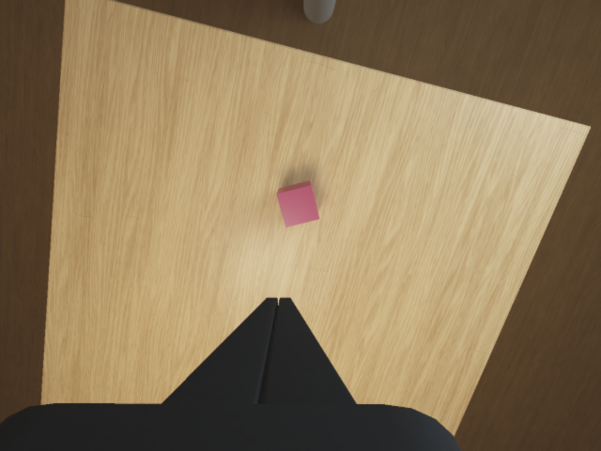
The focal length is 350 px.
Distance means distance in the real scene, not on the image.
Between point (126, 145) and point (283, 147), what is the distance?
0.18m

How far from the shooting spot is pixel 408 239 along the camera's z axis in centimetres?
44.1

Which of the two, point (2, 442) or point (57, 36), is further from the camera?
point (57, 36)

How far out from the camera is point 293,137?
41.0cm

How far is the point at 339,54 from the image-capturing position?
1.09 m

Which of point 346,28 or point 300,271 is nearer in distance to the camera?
point 300,271

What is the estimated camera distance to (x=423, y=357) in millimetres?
485

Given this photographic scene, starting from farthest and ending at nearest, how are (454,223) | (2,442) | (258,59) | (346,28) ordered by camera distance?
(346,28)
(454,223)
(258,59)
(2,442)

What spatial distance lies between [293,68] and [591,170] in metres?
1.26

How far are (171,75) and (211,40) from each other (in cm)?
5.9

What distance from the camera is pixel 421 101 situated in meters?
0.40

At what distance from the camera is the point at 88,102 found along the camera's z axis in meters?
0.40

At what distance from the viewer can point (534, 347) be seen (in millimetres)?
1358

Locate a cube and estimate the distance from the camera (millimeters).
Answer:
(298,204), 390 millimeters

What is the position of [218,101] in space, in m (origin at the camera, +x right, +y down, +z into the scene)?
(-0.093, -0.140, 0.400)

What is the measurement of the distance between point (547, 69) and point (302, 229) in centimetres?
112.6

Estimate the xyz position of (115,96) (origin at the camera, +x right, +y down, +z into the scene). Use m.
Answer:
(-0.209, -0.146, 0.399)

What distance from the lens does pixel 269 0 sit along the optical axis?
1.06 m
